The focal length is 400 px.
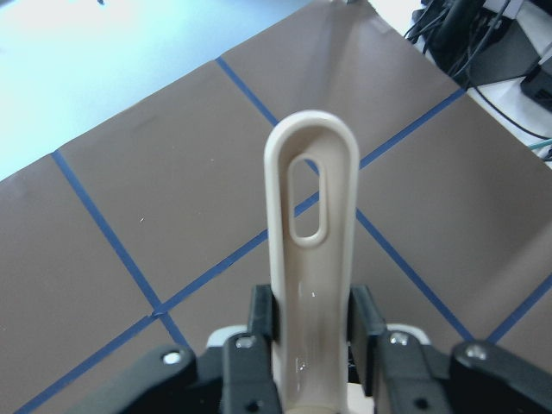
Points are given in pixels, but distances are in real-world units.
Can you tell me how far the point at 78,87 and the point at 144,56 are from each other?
0.853 feet

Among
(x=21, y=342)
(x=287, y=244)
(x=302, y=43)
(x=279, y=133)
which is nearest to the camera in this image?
(x=279, y=133)

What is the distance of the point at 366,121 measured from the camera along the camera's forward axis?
1.687 ft

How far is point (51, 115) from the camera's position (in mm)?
1397

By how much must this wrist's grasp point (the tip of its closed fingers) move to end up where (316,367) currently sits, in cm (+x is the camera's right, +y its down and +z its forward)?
(0.3, 3.0, 1.3)

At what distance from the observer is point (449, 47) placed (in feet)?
2.052

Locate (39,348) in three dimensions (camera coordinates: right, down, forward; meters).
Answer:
(-0.242, 0.141, 0.400)

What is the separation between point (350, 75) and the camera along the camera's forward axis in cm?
54.0

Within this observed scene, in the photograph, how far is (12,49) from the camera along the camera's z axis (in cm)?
148.9

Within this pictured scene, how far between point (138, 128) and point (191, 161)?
0.269ft

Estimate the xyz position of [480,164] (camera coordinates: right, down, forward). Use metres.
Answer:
(0.245, -0.052, 0.498)

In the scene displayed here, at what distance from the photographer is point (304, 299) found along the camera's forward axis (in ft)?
0.535

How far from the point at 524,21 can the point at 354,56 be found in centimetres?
36.4

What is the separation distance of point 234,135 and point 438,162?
0.254 metres

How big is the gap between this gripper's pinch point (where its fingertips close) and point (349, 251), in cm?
2.7

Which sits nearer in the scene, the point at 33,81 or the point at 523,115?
the point at 523,115

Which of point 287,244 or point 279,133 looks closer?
point 279,133

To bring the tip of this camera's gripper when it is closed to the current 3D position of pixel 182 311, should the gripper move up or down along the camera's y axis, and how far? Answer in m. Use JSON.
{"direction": "down", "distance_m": 0.071}

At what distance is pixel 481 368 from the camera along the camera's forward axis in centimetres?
9.6

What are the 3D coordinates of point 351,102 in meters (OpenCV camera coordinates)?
(0.090, -0.135, 0.524)

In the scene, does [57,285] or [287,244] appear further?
[57,285]

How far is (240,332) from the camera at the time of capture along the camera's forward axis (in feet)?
0.387

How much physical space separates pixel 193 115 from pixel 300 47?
178 mm

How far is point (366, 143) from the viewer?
1.647 ft

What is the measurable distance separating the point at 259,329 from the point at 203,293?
32.0 cm

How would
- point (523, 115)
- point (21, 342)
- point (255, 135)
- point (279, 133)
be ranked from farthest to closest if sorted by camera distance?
point (523, 115) → point (255, 135) → point (21, 342) → point (279, 133)

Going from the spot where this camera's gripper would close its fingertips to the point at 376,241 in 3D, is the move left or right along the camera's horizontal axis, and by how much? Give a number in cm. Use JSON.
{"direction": "right", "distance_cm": 9.4}
